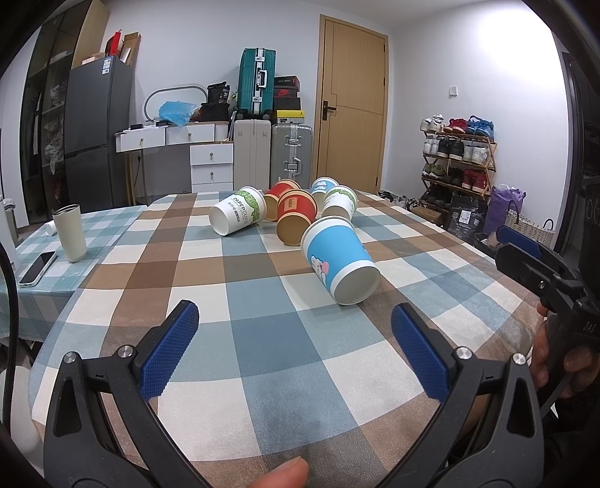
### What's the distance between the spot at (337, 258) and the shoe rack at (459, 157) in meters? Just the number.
1.84

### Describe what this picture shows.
An open gripper with blue pads reaches over a table with a checked cloth, where several colourful paper cups lie or stand, in a room with suitcases, a wooden door and a rack of shoes.

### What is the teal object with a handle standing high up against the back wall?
A suitcase

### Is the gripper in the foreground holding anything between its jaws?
No, its jaws are open and there is nothing between them.

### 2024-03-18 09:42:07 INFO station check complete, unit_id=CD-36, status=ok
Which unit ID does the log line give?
CD-36

